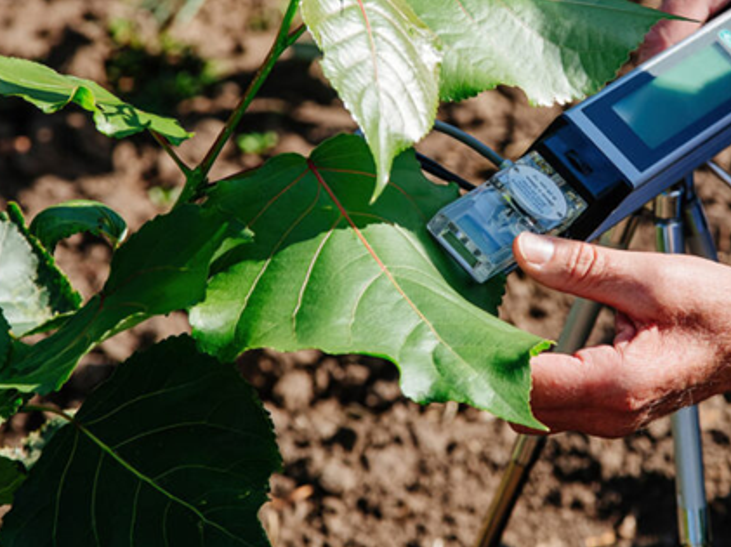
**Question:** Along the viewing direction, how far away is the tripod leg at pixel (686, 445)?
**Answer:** roughly 97.8 cm

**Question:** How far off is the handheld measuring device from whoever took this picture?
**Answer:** roughly 92.1 cm

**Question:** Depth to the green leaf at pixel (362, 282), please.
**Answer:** roughly 80.8 cm

